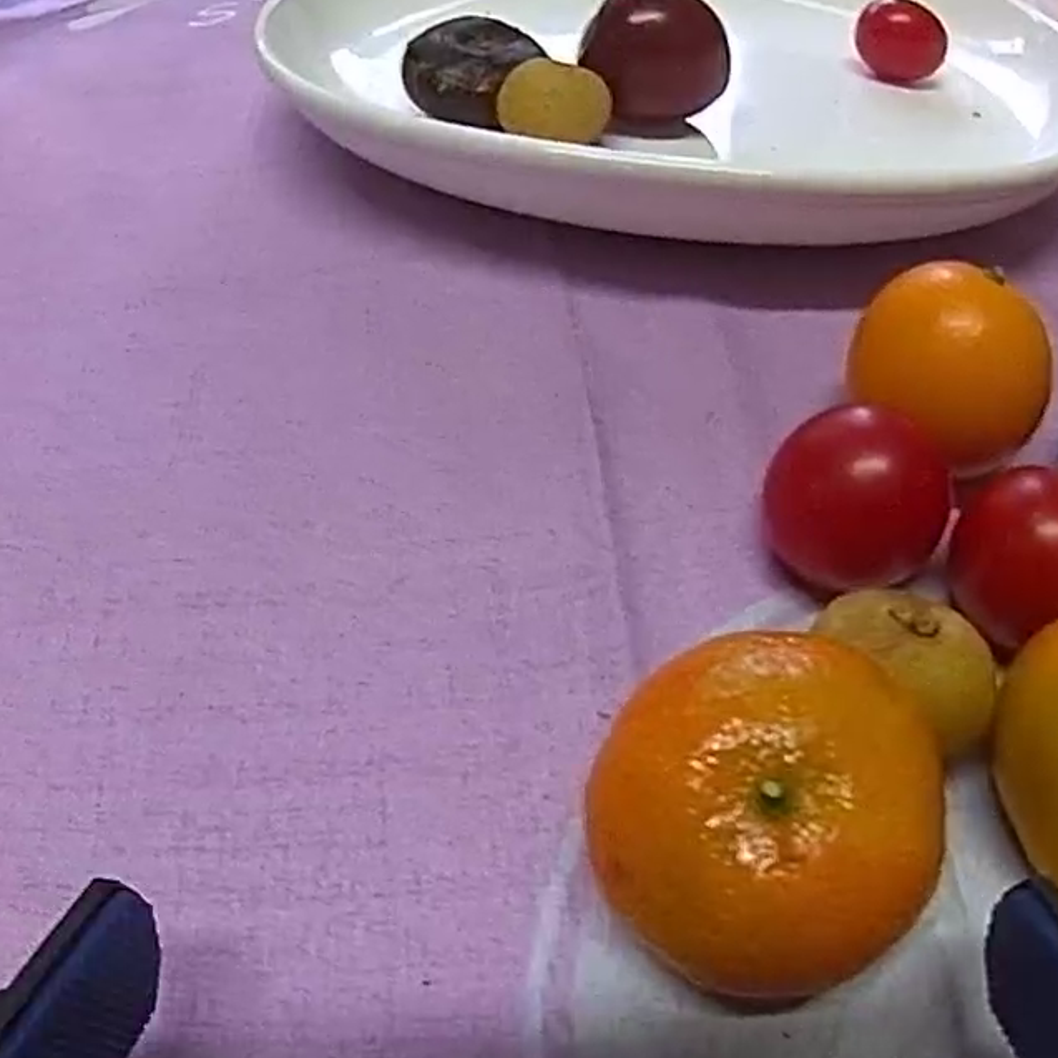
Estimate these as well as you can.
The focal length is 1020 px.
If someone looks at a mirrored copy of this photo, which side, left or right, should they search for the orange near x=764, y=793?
left

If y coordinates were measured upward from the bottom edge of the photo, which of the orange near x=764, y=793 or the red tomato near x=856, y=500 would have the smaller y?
the orange

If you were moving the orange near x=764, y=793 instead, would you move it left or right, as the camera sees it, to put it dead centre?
left

